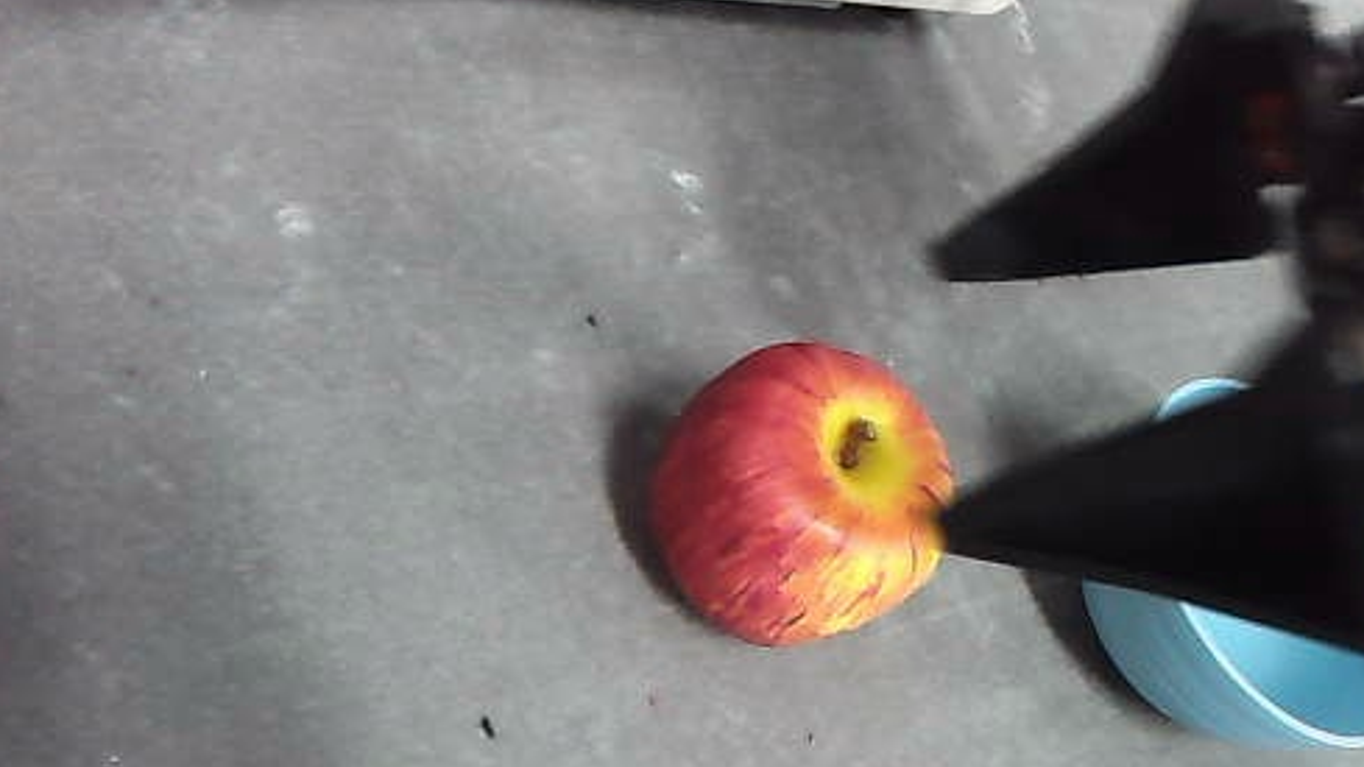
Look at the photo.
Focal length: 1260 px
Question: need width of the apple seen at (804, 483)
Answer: about 7.4 centimeters

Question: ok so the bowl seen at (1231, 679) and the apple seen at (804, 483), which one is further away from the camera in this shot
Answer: the bowl

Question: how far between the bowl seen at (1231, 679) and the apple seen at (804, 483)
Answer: about 13.5 centimeters

